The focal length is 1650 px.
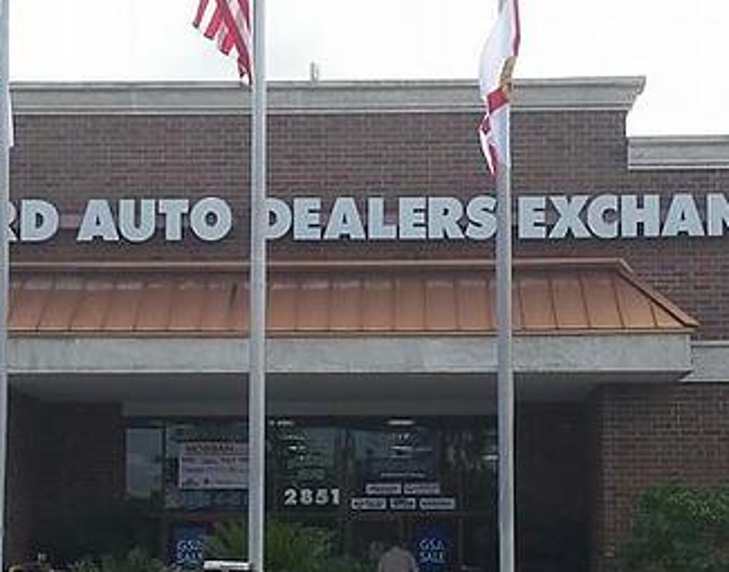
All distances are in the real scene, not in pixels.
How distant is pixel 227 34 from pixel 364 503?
879cm

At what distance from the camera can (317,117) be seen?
77.8ft

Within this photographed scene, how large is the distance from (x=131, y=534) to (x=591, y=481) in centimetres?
663

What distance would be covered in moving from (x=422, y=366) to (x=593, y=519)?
3961 mm

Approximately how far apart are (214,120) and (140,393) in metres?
4.10

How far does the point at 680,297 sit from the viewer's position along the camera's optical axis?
23000 mm

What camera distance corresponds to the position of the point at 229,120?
2383 centimetres

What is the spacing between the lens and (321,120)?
23718 millimetres

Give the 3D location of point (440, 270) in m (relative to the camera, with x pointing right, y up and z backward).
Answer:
(1.05, 0.21, -22.85)

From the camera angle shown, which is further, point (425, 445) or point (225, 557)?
point (425, 445)

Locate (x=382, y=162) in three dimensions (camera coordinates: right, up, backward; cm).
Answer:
(25, 175, -2359)

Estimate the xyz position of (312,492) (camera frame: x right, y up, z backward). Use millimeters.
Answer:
(-754, -3023, -23998)

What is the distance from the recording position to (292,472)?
24107 millimetres

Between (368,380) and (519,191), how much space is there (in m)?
3.83

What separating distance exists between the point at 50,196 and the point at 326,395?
4.87m

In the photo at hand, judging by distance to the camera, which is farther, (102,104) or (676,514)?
(102,104)

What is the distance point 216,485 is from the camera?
24.0m

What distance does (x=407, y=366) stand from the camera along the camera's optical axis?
67.9ft

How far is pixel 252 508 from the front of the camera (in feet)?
56.0

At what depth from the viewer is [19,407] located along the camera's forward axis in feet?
74.8

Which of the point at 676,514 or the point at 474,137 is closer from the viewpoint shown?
the point at 676,514
